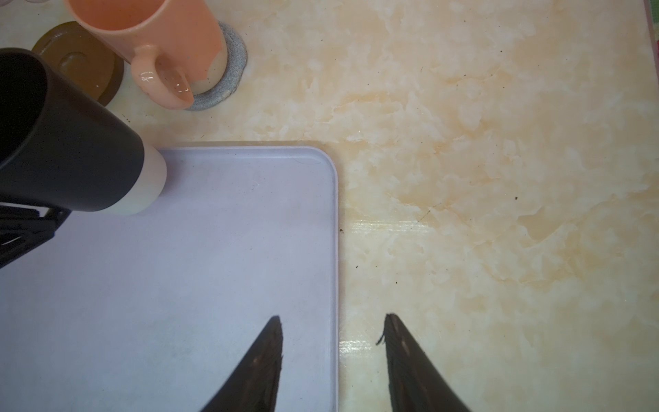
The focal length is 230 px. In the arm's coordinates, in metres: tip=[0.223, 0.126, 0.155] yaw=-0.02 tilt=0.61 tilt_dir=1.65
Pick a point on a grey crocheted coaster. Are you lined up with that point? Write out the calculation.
Grey crocheted coaster: at (235, 71)
Where the gripper would land, going straight down: (340, 270)
Offset right in the image ≈ -0.116 m
Offset up in the image ≈ 0.206 m
Image right, in the arm's axes = (cos(yaw), sin(yaw)) = (cos(-0.02), sin(-0.02)) = (1.000, -0.020)
Image up, in the arm's axes = (-sin(yaw), cos(yaw)) = (0.020, 1.000)
Move = offset right · image right + offset up · image up = -0.116 · (1.000, -0.020) + 0.206 · (0.020, 1.000) = (-0.112, 0.208) m
Target = tip + move = (0.223, 0.126) + (-0.112, 0.208) = (0.111, 0.334) m
Length of the move = √((-0.112)² + 0.208²) = 0.236 m
Lined up (within 0.02 m)? 0.236 ≥ 0.02, so no
